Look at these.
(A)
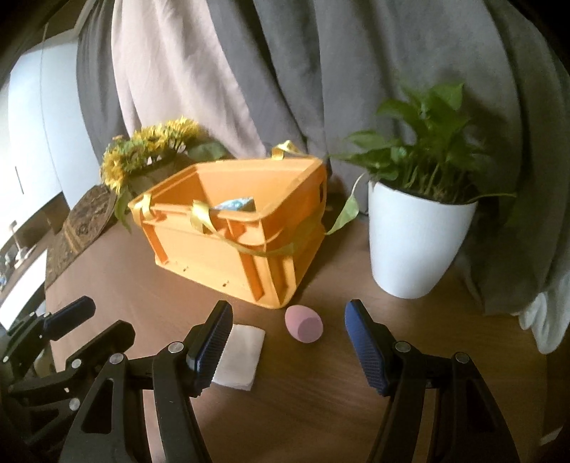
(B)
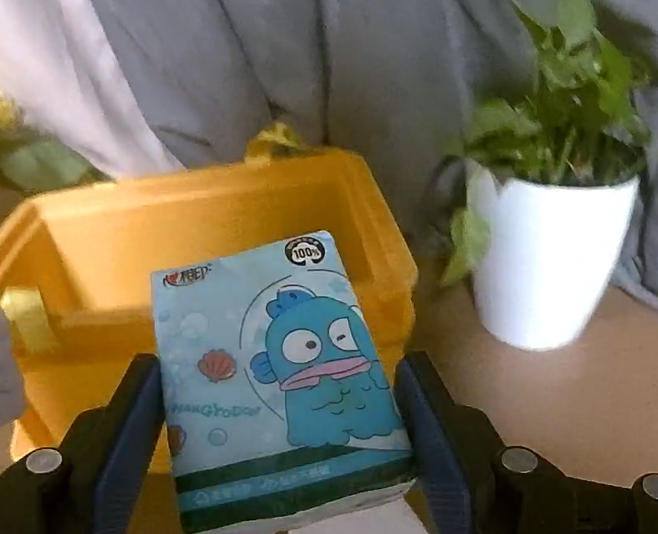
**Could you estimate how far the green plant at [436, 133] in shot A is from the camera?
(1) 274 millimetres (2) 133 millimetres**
(2)

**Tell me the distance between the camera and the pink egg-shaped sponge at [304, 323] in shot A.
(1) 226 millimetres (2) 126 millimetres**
(1)

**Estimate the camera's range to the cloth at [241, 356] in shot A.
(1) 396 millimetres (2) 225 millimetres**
(2)

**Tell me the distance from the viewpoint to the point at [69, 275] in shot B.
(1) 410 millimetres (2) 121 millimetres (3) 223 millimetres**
(1)

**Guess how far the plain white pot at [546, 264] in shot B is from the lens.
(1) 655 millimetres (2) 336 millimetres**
(2)

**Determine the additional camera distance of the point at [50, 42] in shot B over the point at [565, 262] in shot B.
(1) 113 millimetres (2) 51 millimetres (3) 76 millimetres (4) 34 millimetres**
(2)

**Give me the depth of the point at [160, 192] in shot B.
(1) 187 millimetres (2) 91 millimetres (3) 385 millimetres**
(3)

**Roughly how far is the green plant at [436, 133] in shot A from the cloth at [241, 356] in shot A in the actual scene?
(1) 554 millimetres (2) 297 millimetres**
(2)

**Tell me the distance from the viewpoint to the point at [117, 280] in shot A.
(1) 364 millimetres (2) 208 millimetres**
(1)

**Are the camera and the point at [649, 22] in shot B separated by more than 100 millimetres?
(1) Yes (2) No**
(1)

